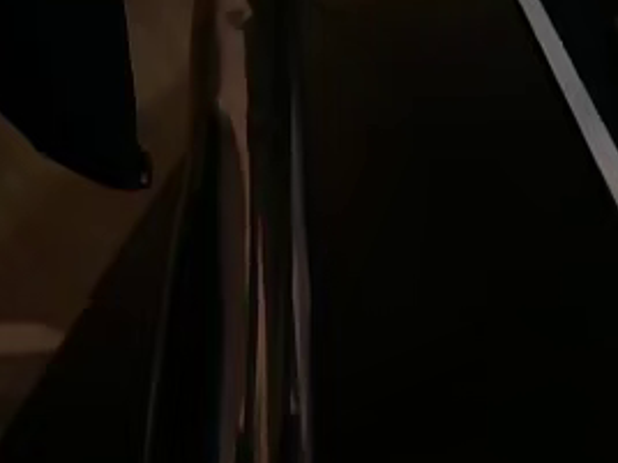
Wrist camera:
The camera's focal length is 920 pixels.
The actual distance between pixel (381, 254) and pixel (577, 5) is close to fifty-eight centimetres.
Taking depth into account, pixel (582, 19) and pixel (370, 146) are fifty-four centimetres apart.
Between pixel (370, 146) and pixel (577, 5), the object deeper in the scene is pixel (577, 5).
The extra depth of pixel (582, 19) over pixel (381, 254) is fifty-three centimetres.
